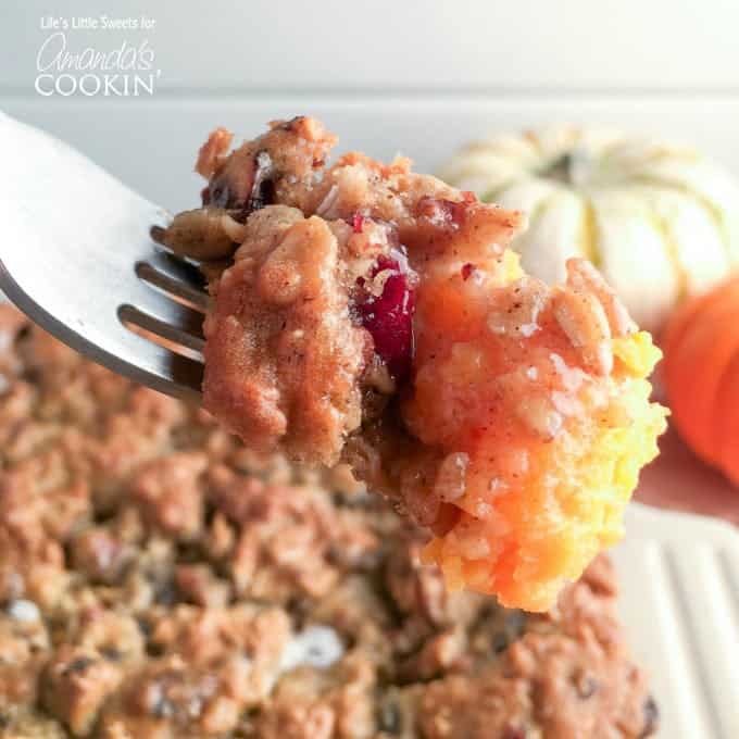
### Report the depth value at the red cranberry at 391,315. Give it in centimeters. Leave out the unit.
16.2

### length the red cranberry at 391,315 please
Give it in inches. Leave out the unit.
0.5

